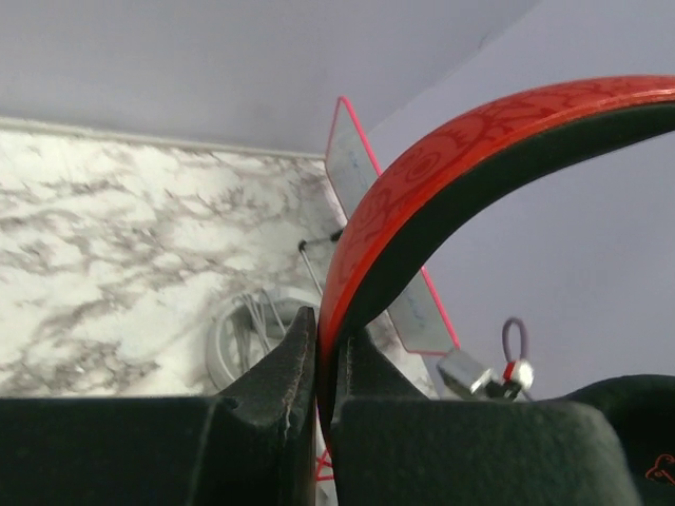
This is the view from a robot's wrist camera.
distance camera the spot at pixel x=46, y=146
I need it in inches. 23.3 inches
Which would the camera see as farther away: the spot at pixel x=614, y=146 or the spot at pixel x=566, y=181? The spot at pixel x=566, y=181
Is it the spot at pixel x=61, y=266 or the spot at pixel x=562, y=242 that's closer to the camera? The spot at pixel x=61, y=266
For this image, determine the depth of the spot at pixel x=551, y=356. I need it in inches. 33.3 inches
